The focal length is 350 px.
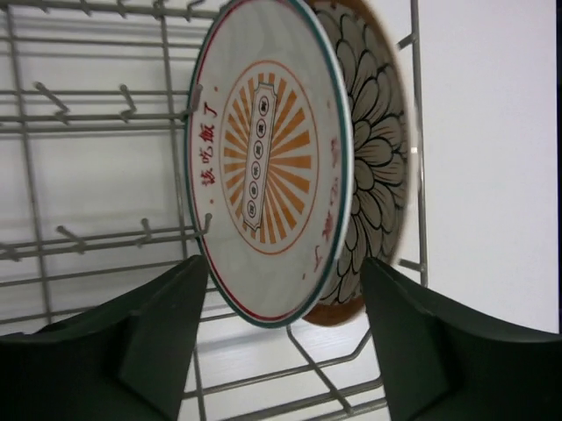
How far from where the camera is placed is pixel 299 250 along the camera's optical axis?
0.635 ft

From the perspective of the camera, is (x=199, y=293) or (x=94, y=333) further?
(x=199, y=293)

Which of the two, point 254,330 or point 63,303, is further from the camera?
point 254,330

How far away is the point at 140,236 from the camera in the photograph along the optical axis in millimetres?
315

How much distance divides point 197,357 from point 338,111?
283mm

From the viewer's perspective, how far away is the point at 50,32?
0.288 m

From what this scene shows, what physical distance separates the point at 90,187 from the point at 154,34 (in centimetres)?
15.0

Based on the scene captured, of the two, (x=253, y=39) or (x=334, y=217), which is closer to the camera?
(x=334, y=217)

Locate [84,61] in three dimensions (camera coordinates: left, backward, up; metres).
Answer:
(0.176, -0.297, 0.133)

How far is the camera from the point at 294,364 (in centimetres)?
37.0

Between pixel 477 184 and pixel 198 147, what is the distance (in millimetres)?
347

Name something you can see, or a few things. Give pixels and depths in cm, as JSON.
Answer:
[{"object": "sunburst plate", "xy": [264, 158], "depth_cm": 21.8}]

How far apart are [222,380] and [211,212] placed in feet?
0.594

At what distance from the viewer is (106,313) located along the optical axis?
8.5cm

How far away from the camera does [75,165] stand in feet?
0.977

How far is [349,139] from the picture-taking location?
15.5cm

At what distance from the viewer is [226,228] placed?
10.46 inches

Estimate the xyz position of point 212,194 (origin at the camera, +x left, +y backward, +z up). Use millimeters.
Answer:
(60, -280, 17)
